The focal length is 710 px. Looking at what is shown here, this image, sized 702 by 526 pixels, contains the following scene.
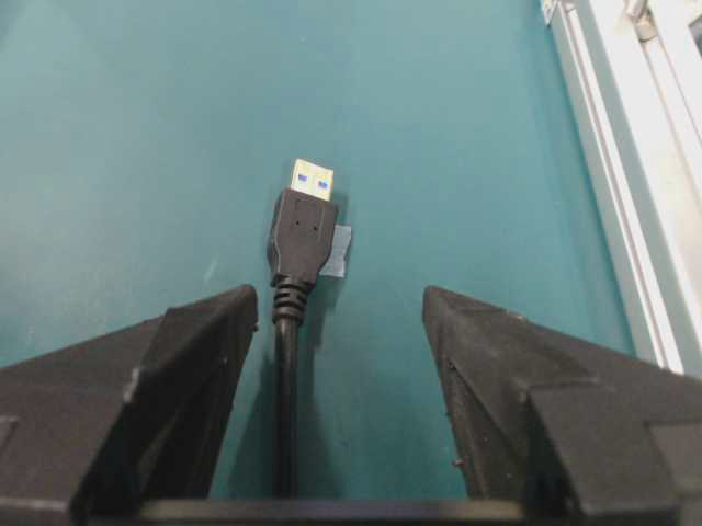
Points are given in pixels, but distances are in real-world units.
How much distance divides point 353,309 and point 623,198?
78mm

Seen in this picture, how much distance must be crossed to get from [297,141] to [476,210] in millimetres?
56

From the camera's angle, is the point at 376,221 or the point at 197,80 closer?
the point at 376,221

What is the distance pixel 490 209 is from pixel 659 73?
6.6cm

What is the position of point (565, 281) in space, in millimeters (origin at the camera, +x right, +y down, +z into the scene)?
(58, 2, 187)

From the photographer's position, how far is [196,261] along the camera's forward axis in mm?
183

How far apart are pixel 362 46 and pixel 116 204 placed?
0.099m

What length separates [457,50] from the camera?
24.0cm

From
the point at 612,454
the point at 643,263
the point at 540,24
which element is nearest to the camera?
the point at 612,454

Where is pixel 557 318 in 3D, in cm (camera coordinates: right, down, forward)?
(5.3, 1.1, 18.0)

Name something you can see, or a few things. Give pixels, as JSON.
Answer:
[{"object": "wire", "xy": [283, 363]}]

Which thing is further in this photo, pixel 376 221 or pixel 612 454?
pixel 376 221

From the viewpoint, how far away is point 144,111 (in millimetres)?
214

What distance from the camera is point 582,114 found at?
0.719 ft

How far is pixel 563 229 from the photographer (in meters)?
0.198

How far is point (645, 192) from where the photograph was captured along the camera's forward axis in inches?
7.11

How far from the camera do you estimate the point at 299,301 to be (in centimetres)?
16.8

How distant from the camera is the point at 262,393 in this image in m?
0.165
